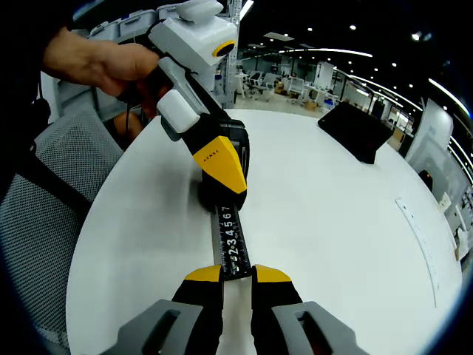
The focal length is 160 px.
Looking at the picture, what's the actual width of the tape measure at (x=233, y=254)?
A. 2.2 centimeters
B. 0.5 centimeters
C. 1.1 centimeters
A
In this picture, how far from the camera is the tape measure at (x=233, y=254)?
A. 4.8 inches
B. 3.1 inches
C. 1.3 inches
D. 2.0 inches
A
